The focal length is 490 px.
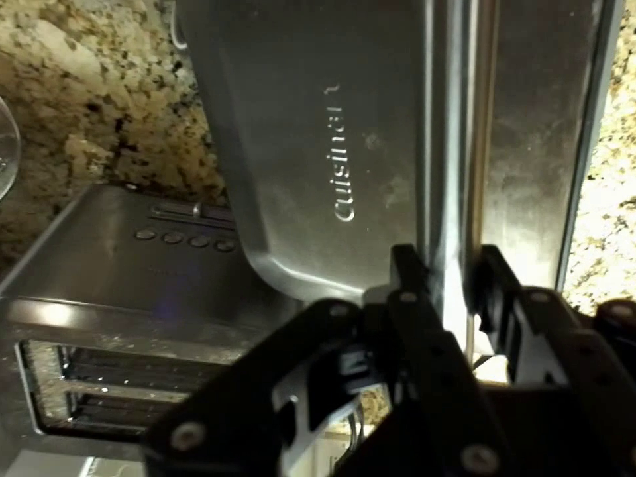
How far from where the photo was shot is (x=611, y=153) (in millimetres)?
487

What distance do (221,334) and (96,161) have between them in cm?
25.6

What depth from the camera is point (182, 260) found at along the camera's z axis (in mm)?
430

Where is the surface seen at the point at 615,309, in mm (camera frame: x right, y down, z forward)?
(74, 18, 115)

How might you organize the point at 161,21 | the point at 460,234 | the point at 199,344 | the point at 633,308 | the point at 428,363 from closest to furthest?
the point at 428,363
the point at 633,308
the point at 460,234
the point at 199,344
the point at 161,21

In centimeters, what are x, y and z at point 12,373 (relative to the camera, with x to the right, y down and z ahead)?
(-23.5, 10.5, 39.8)

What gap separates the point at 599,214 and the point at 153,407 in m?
0.505

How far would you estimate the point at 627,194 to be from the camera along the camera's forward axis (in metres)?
0.511

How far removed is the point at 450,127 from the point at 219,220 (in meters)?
0.385

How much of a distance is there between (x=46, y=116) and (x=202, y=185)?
15.5 centimetres

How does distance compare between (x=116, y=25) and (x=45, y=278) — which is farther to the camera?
(x=116, y=25)

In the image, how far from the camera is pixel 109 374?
0.427 metres

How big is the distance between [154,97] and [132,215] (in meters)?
0.114

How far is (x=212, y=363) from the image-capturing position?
15.59 inches

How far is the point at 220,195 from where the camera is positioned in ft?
1.744

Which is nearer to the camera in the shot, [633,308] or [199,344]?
[633,308]

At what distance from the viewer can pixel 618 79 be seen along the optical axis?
1.463 ft

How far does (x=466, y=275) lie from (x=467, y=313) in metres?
0.014

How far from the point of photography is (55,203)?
0.545 meters

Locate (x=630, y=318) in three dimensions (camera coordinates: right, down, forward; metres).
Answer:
(0.075, 0.019, 0.111)

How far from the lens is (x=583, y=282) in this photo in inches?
22.74

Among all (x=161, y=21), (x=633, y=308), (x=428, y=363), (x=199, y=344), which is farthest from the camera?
(x=161, y=21)

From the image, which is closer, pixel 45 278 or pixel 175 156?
pixel 45 278
